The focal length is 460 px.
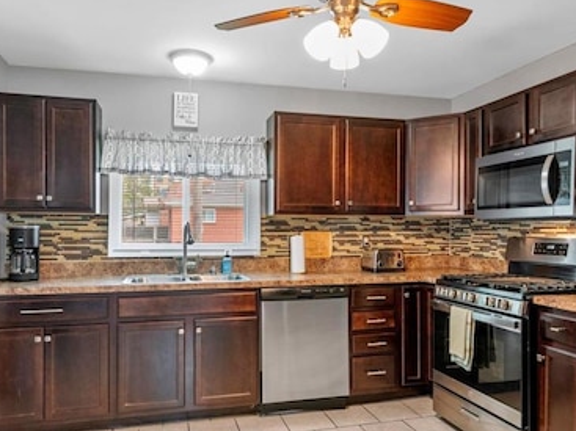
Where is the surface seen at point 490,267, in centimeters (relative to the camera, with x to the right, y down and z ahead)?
(165, 43, 388)

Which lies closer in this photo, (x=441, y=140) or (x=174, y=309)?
(x=174, y=309)

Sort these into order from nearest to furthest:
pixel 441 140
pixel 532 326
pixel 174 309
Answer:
1. pixel 532 326
2. pixel 174 309
3. pixel 441 140

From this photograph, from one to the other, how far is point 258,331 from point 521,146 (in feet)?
6.97

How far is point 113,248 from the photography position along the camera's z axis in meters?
3.47

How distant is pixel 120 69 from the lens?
3.41 metres

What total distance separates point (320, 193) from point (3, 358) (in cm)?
241

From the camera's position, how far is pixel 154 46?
298cm

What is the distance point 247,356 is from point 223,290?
480 mm

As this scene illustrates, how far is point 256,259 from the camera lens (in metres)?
3.80

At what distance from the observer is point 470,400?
2.90 meters

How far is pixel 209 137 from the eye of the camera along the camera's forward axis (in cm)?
364

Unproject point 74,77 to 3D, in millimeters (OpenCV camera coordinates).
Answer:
(-1609, -1036, 3418)

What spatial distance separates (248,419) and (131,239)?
1.59m

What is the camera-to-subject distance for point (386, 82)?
3.84 m

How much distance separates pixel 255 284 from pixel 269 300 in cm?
15

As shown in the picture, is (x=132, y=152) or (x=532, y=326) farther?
(x=132, y=152)

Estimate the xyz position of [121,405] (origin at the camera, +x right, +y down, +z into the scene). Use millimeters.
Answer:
(-1060, 1207, 2874)

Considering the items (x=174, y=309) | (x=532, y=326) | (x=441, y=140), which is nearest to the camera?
(x=532, y=326)

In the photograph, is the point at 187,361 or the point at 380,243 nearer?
the point at 187,361

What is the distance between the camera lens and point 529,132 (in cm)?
304

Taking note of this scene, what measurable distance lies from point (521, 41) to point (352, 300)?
79.7 inches

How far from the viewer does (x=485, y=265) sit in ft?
12.9
